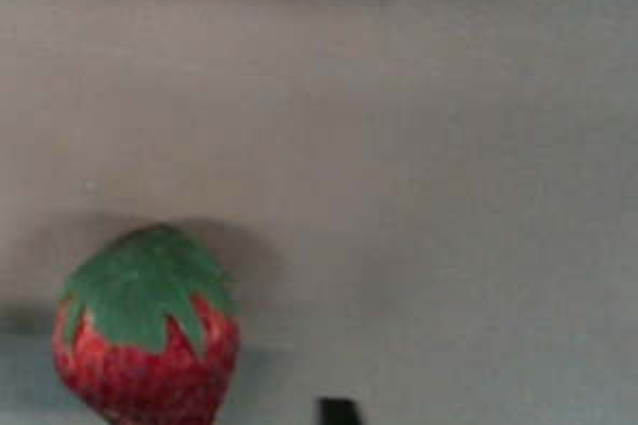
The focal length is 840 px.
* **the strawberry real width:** 1.2 in.
